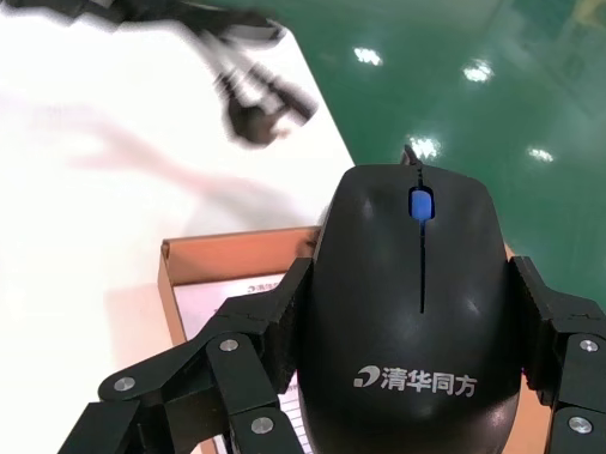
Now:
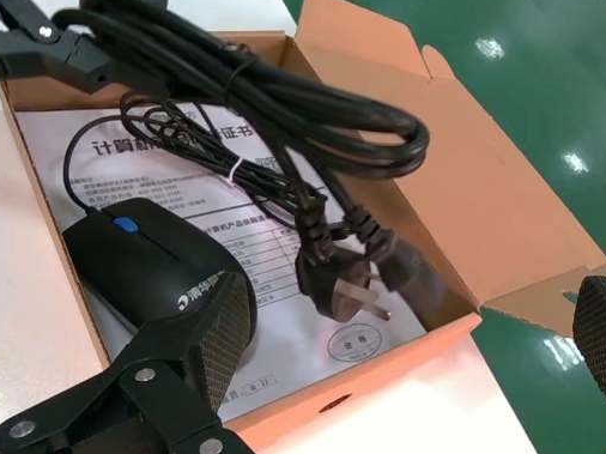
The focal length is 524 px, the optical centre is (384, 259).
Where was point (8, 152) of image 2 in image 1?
[156, 317]
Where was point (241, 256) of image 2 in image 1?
hidden
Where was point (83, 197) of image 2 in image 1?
hidden
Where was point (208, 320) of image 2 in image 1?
on the gripper
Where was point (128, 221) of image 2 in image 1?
hidden
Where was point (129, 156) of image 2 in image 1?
hidden
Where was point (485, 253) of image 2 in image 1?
[525, 416]
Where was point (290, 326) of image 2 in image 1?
out of view
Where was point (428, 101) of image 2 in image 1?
hidden
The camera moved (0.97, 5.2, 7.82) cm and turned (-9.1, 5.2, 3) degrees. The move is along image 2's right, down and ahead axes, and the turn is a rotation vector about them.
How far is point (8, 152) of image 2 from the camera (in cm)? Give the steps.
Same point in image 1: (156, 317)
Lens distortion: small
Without the rotation = (156, 317) rotated by (9.1, -5.2, -3) degrees = (100, 248)
Shift in y = 248 − 152 = 96 px
Pixels from centre = 248 − 259 = -11 px
Depth = (focal length × move down − pixels from centre × move ahead) ÷ shift = (524 × 5.2 − (-11) × 7.82) ÷ 96 = (2724.8 − (-86.02)) ÷ 96 = 2810.82 ÷ 96 = 29.3 cm
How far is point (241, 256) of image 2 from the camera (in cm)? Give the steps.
Same point in image 1: hidden, so can't triangulate
Depth by eye ≈ 30.3 cm
